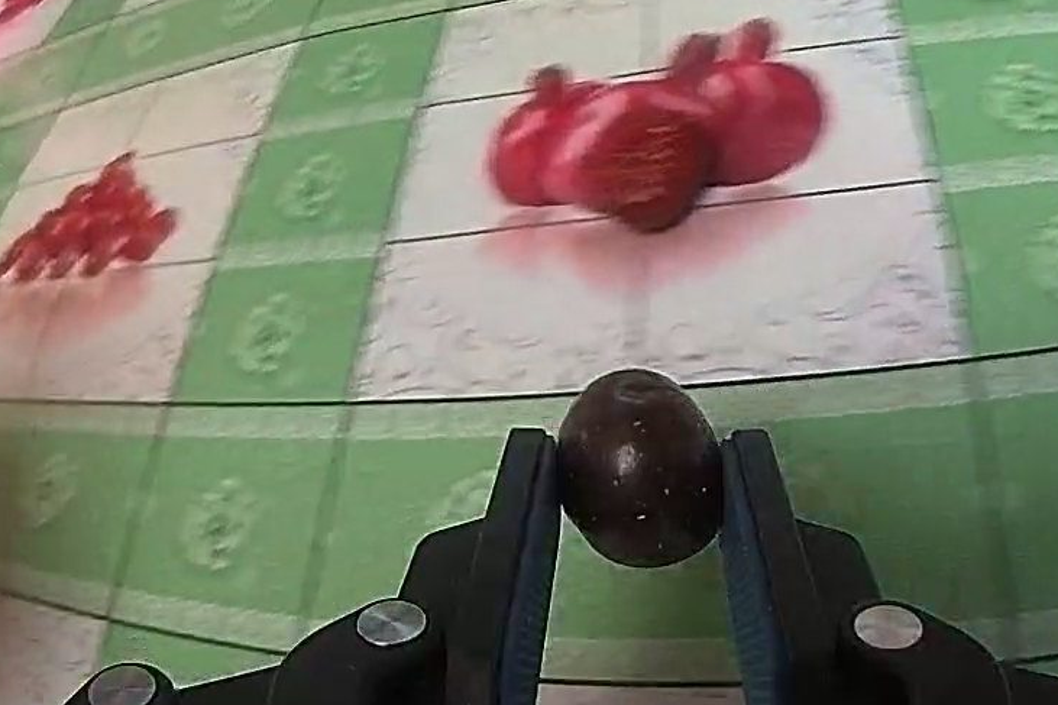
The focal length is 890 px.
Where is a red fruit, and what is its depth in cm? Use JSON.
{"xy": [766, 104], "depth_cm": 22.0}
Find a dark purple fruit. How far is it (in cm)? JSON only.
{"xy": [637, 445], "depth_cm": 11.3}
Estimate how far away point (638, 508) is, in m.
0.111
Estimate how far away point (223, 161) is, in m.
0.265
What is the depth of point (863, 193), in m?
0.195
